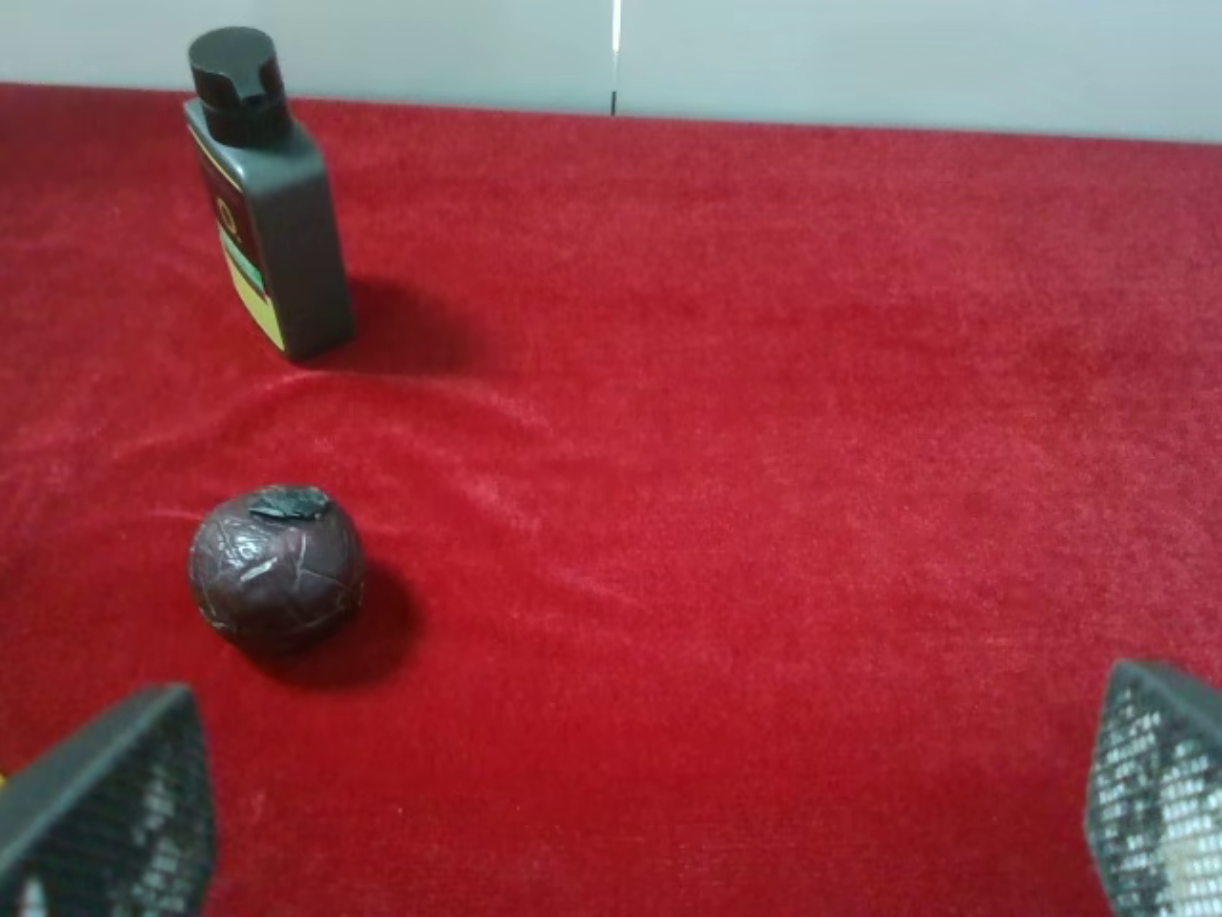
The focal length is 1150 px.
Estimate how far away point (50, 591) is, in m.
0.43
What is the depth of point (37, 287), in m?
0.54
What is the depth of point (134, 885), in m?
0.10
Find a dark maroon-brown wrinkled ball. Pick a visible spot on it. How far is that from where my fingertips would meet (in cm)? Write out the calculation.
Where the fingertips would meet: pixel (651, 760), depth ≈ 12.0 cm
Dark maroon-brown wrinkled ball: pixel (277, 558), depth ≈ 38.5 cm
Forward = object depth − fingertip depth = 38.5 − 12.0 = 26.5 cm
Right of the fingertips ≈ -11.4 cm
Down from the fingertips ≈ 0.1 cm
Straight-line distance = √(forward² + right² + down²) = √(26.5² + (-11.4)² + 0.1²) = 28.8 cm
